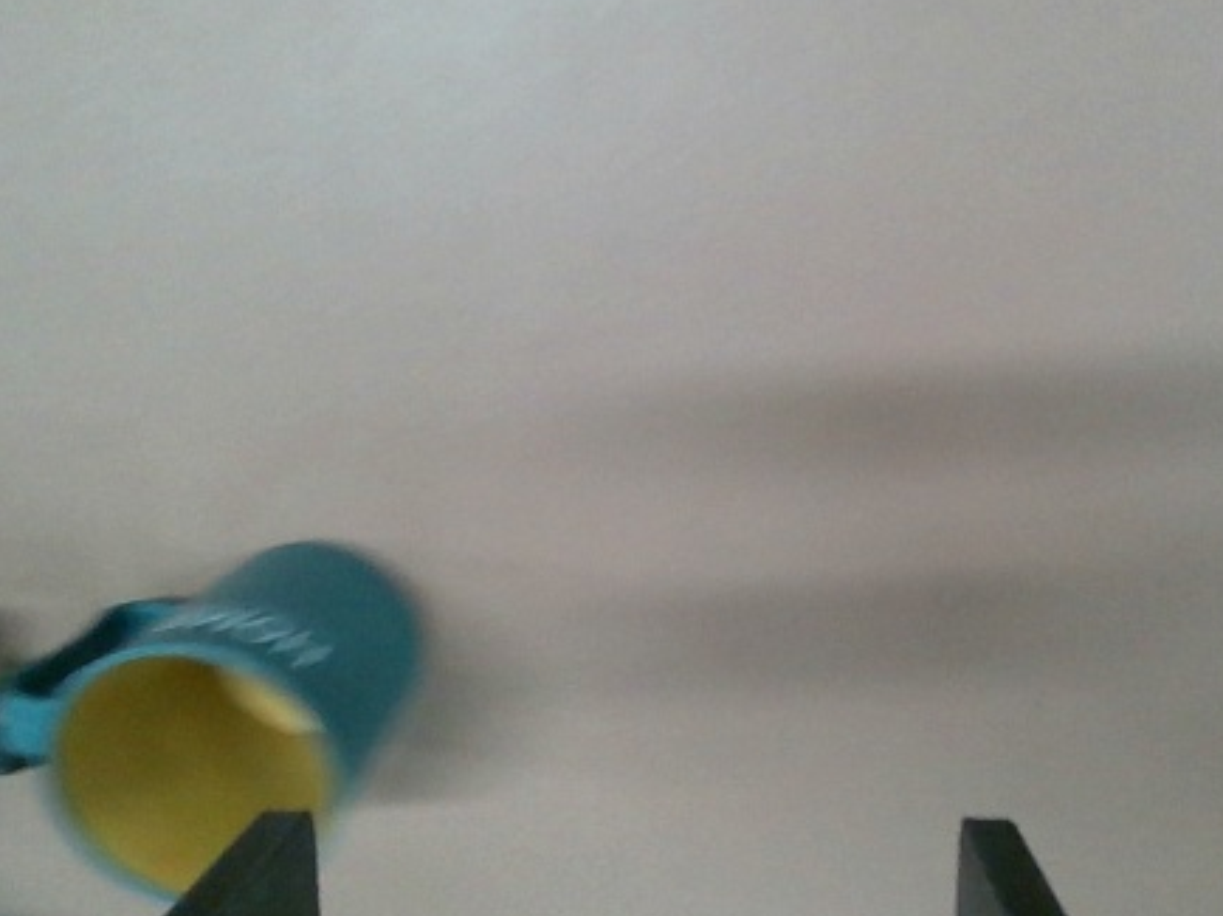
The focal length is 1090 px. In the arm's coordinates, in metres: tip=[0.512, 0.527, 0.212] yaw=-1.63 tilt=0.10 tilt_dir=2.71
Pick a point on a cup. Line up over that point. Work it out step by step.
Cup: pixel (198, 714)
Where the gripper would land: (706, 489)
Error right in the image ≈ -0.167 m
Error up in the image ≈ -0.066 m
Image right, in the arm's axes = (cos(yaw), sin(yaw)) = (cos(-1.63), sin(-1.63)) = (-0.059, -0.998)
Image up, in the arm's axes = (-sin(yaw), cos(yaw)) = (0.998, -0.059)
Move = error right × image right + error up × image up = -0.167 × (-0.059, -0.998) + (-0.066) × (0.998, -0.059) = (-0.056, 0.171) m
Target = tip + move = (0.512, 0.527) + (-0.056, 0.171) = (0.456, 0.698) m
Length of the move = √((-0.056)² + 0.171²) = 0.180 m
Lined up to begin with (within 0.02 m)? 0.180 ≥ 0.02, so no
